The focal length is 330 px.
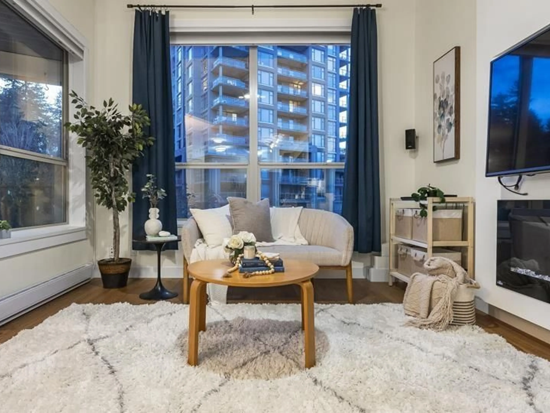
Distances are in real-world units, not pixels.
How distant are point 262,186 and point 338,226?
1.17 m

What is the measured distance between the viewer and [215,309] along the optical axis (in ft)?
7.79

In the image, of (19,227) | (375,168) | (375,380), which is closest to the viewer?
(375,380)

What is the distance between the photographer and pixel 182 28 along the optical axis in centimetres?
344

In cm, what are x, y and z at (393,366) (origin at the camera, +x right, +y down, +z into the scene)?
(56, 76, 163)

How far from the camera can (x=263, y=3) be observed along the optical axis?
351cm

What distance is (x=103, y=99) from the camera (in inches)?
134

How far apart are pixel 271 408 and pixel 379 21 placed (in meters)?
3.80

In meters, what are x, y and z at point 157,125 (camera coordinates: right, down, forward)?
(-1.21, -0.83, 3.27)

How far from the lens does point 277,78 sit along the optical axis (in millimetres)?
3742

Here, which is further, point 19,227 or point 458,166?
point 458,166

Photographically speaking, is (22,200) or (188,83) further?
(188,83)

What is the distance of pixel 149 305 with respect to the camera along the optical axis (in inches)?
96.2

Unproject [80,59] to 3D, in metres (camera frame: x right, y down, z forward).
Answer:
(-1.97, -1.49, 3.16)

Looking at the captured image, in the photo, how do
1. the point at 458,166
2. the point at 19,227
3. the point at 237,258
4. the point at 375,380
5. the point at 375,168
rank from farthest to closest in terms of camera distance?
the point at 375,168 → the point at 458,166 → the point at 19,227 → the point at 237,258 → the point at 375,380

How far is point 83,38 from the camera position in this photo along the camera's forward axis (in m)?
3.12

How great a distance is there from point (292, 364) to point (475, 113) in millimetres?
2341

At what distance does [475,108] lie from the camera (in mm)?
2668

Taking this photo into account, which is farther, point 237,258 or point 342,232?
point 342,232

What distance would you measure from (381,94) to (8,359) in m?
3.80

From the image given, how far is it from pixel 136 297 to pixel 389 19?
12.4 feet

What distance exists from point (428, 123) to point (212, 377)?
3085 millimetres

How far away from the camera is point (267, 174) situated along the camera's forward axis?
12.2 feet
